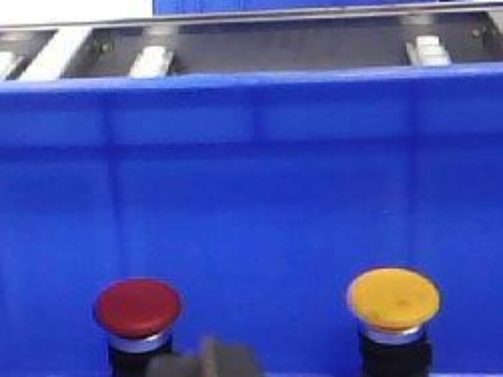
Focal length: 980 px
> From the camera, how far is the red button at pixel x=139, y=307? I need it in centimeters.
43.0 cm
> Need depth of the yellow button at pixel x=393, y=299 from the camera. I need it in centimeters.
41.7 cm
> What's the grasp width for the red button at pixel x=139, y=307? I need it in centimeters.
3.8 cm
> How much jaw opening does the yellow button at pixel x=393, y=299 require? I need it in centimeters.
3.8 cm
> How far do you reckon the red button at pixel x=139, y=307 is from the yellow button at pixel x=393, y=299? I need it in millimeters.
109 mm
